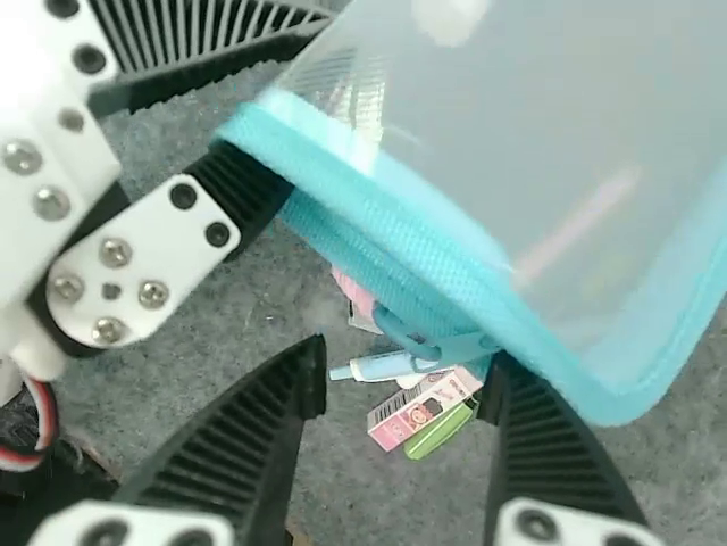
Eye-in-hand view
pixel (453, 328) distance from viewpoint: 150 millimeters.
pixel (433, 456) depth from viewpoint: 271 millimeters.
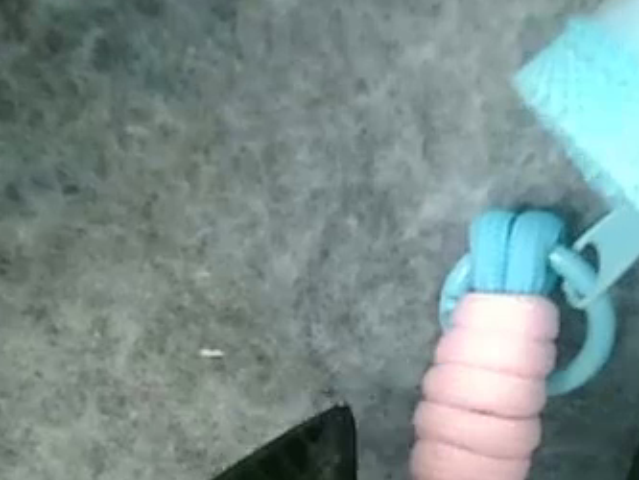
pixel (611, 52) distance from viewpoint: 85 millimeters.
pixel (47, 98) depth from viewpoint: 120 millimeters.
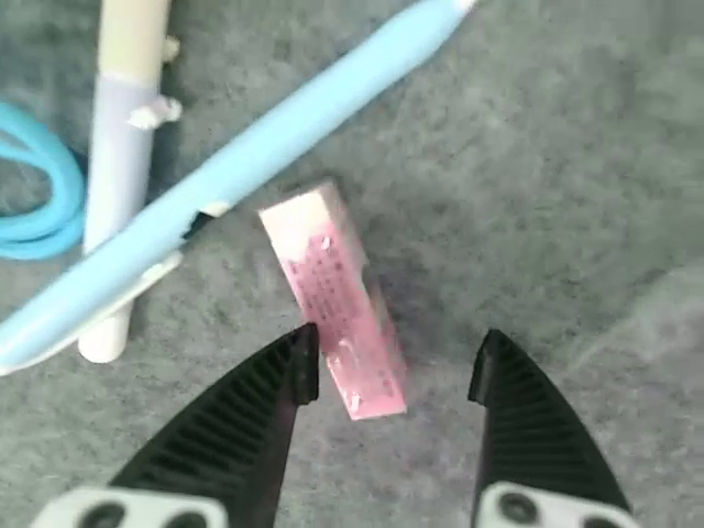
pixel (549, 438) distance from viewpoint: 92 millimeters.
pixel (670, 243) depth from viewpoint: 127 millimeters.
